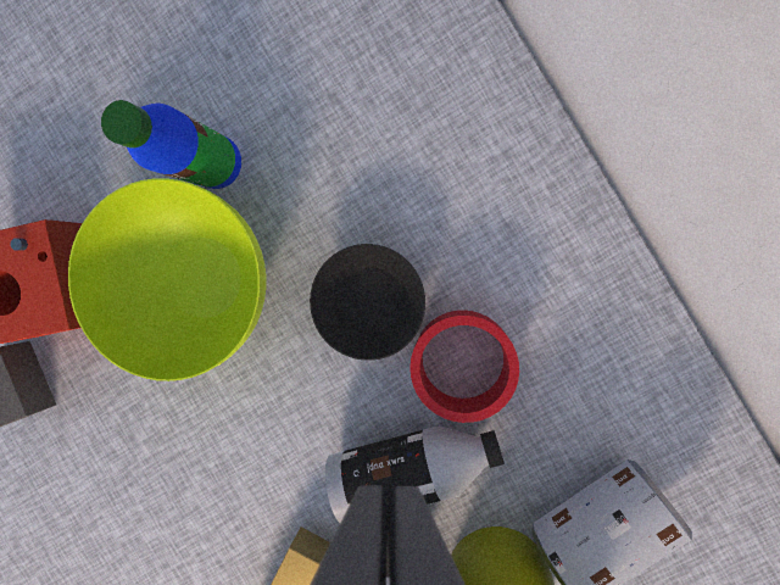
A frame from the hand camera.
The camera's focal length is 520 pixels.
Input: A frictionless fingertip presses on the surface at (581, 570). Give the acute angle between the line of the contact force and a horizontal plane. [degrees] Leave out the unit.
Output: 80
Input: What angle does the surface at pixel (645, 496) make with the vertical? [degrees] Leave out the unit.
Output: 50
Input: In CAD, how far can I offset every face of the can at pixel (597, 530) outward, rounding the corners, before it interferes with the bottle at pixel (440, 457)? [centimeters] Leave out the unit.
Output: 6.0
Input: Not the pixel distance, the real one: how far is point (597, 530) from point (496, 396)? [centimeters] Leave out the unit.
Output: 13.1
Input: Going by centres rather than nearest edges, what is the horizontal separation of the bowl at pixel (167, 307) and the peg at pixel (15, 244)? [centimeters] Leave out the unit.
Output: 14.4
